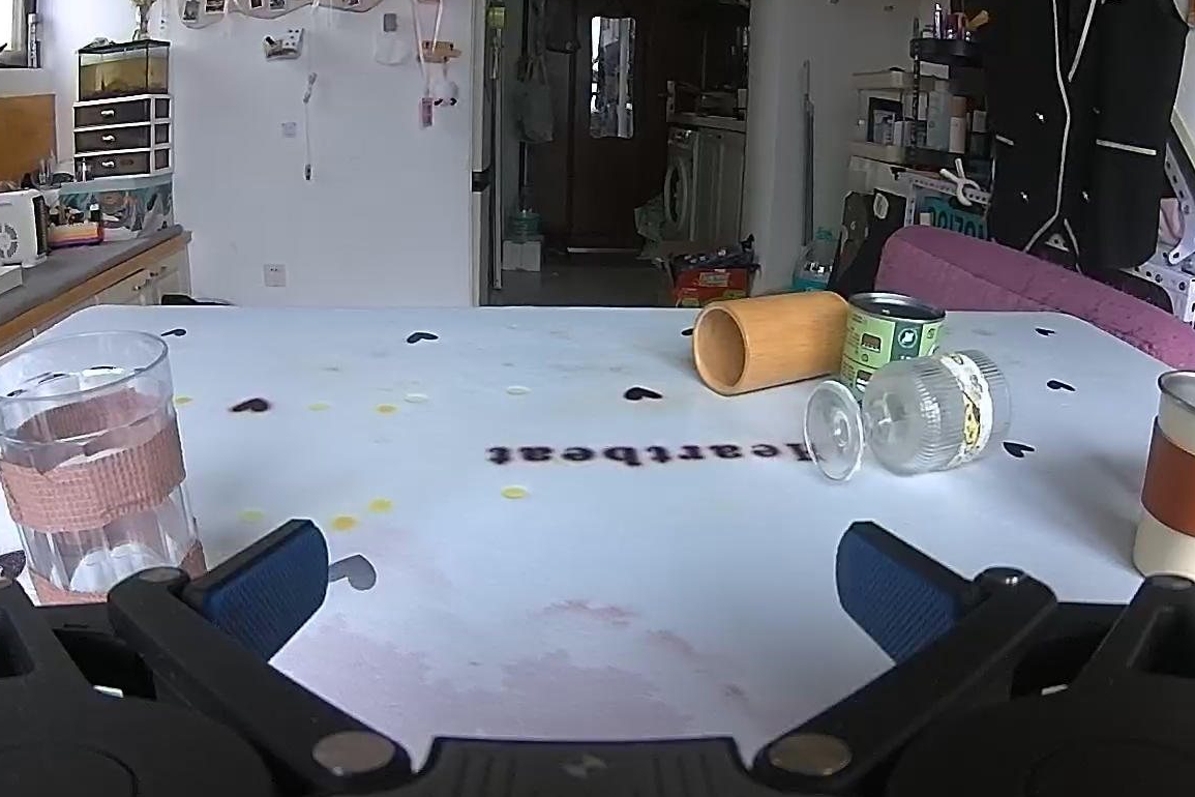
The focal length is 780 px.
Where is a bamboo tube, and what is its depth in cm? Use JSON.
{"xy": [787, 336], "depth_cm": 58.3}
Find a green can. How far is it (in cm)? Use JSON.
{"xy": [891, 327], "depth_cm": 52.1}
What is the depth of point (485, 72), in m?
2.796
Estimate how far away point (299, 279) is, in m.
2.762
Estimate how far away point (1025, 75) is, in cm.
108.9
